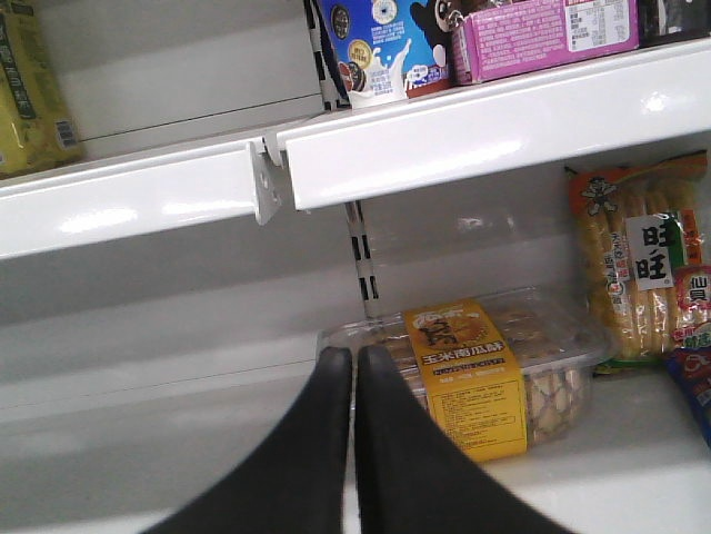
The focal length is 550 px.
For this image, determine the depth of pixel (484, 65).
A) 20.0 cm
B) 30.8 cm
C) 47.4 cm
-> B
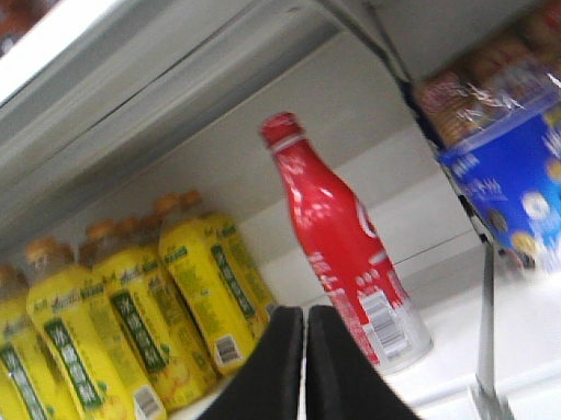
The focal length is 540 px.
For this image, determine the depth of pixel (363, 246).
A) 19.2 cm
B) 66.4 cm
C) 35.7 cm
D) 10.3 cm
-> C
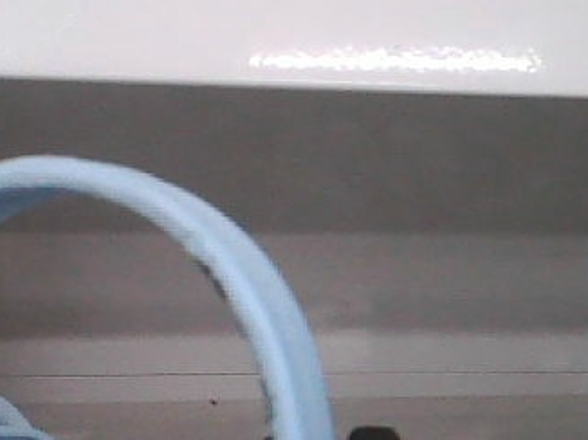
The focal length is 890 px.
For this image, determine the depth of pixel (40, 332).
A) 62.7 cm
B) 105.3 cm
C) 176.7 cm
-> A
